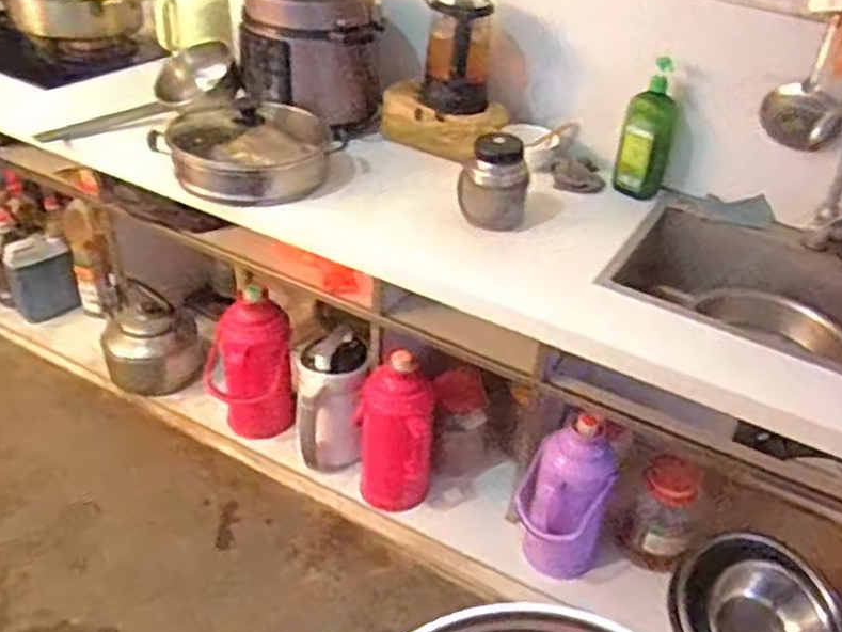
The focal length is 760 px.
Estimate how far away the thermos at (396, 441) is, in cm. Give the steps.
Edges: (396, 349), (396, 513)
Actual size parallel to the image plane: about 34.3 cm
Apparent size = 513 - 349 = 164 px
Depth = focal length * actual size / apparent size = 760 * 34.3 / 164 = 159.0 cm
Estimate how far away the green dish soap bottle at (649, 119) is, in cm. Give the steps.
Edges: (667, 56), (631, 197)
Actual size parallel to the image plane: about 28.7 cm
Apparent size = sqrt((667 - 631)^2 + (197 - 56)^2) = 146 px
Depth = focal length * actual size / apparent size = 760 * 28.7 / 146 = 149.4 cm
